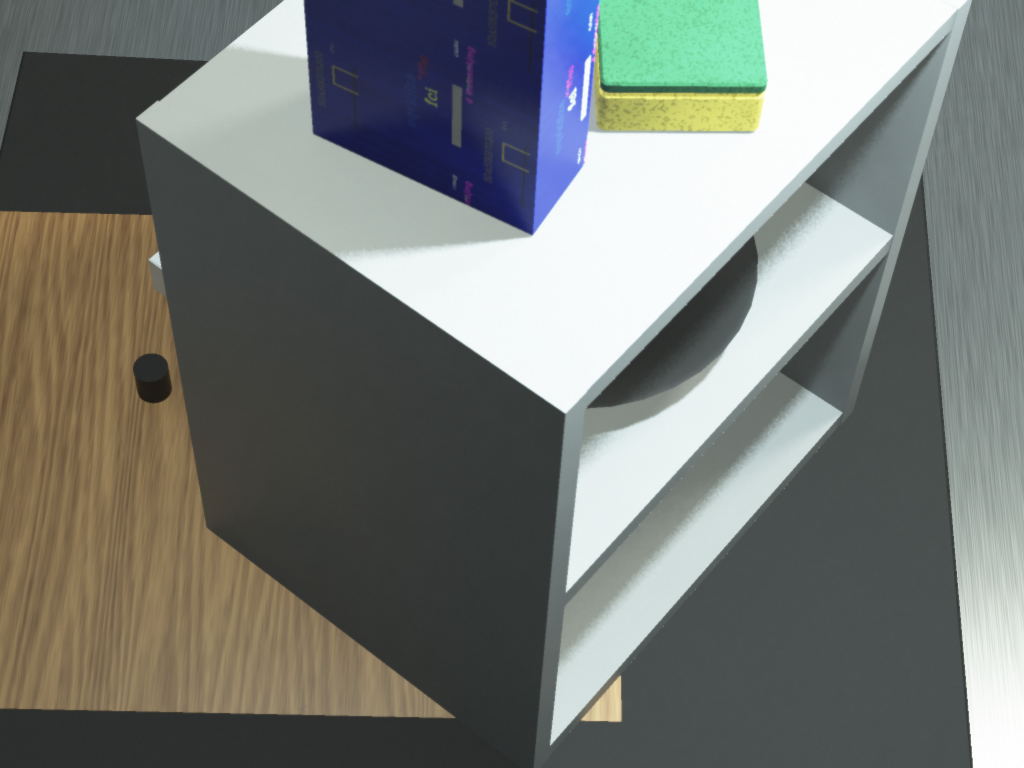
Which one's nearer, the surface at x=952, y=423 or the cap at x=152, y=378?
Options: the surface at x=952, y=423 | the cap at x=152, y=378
the cap at x=152, y=378

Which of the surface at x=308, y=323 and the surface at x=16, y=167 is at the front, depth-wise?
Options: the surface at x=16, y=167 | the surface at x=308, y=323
the surface at x=308, y=323

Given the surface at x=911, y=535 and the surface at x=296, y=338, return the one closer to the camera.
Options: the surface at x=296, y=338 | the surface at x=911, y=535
the surface at x=296, y=338

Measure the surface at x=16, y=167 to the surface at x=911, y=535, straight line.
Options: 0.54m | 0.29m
0.54m

